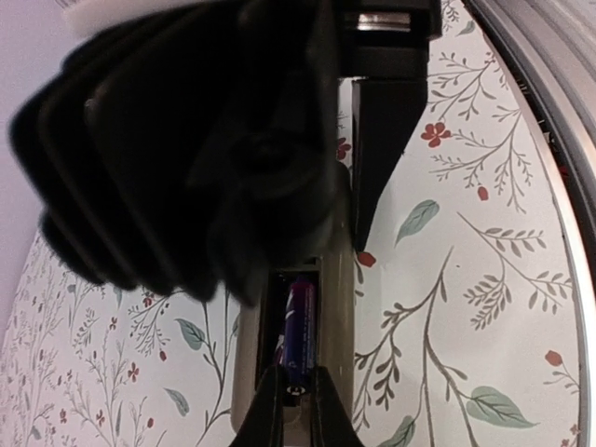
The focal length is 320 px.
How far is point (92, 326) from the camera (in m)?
0.243
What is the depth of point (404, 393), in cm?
11.9
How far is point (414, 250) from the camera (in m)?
0.148
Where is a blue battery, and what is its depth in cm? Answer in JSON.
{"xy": [299, 351], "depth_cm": 9.4}
